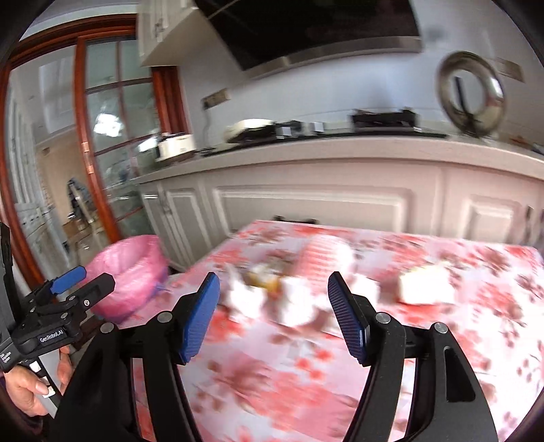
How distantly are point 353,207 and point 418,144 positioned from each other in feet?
0.701

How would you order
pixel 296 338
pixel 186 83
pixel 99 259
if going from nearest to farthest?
pixel 296 338, pixel 99 259, pixel 186 83

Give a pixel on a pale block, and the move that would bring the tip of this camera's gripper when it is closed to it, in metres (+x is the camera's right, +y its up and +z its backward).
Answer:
[424,285], offset (0.201, -0.044, -0.091)

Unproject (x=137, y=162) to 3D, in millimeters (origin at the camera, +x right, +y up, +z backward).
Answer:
(-1013, 465, -1277)

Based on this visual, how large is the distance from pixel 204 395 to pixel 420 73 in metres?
1.155

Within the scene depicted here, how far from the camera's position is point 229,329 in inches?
10.55

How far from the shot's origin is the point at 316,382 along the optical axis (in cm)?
17.6

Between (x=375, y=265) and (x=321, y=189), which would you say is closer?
(x=375, y=265)

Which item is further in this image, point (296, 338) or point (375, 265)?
point (375, 265)

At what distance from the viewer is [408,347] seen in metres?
0.060

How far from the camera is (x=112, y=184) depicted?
1.131 m

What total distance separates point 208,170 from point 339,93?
69.1 cm

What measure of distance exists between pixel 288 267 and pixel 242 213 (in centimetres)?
38.7

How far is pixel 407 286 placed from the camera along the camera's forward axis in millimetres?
223

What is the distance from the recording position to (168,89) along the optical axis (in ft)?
4.196

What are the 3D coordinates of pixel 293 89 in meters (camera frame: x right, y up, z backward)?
(0.103, 0.694, -0.912)

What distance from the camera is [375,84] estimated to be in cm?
69.3

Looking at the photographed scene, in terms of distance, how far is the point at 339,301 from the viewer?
9.6 centimetres
